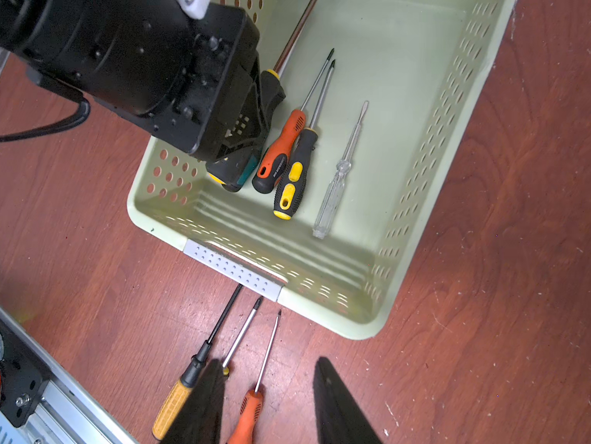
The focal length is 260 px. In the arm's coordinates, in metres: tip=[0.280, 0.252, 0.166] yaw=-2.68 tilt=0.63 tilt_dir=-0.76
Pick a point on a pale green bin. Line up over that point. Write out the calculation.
Pale green bin: at (415, 52)
Going straight down, the gripper lands at: (316, 307)
Gap right in the picture ≈ 0.097 m
Gap up in the picture ≈ 0.226 m
Picture right, in the arm's axes = (cos(yaw), sin(yaw)) = (cos(-2.68), sin(-2.68)) = (-0.895, -0.445)
Picture up, in the arm's axes = (-sin(yaw), cos(yaw)) = (0.445, -0.895)
Move = gap right · picture right + gap up · picture up = 0.097 · (-0.895, -0.445) + 0.226 · (0.445, -0.895) = (0.014, -0.245) m
Target = tip + move = (0.280, 0.252) + (0.014, -0.245) = (0.294, 0.007) m
Length of the move = √(0.014² + (-0.245)²) = 0.245 m
Already lined up (within 0.02 m)? 0.245 ≥ 0.02, so no
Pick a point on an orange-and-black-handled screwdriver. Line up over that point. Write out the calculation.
Orange-and-black-handled screwdriver: at (272, 167)
Going straight down, the gripper lands at: (316, 307)
Gap right in the picture ≈ -0.038 m
Gap up in the picture ≈ 0.123 m
Picture right, in the arm's axes = (cos(yaw), sin(yaw)) = (cos(-2.68), sin(-2.68)) = (-0.895, -0.445)
Picture up, in the arm's axes = (-sin(yaw), cos(yaw)) = (0.445, -0.895)
Move = gap right · picture right + gap up · picture up = -0.038 · (-0.895, -0.445) + 0.123 · (0.445, -0.895) = (0.089, -0.093) m
Target = tip + move = (0.280, 0.252) + (0.089, -0.093) = (0.369, 0.159) m
Length of the move = √(0.089² + (-0.093)²) = 0.129 m
Already lined up (within 0.02 m)? 0.129 ≥ 0.02, so no
